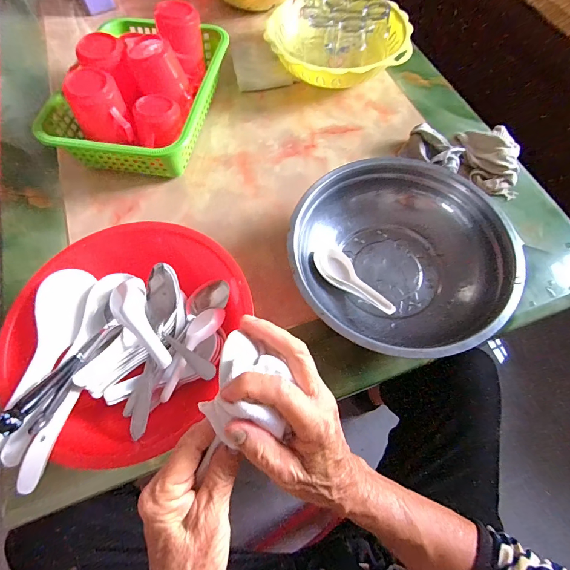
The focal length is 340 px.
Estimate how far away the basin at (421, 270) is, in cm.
42.0
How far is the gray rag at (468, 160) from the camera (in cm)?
51.1
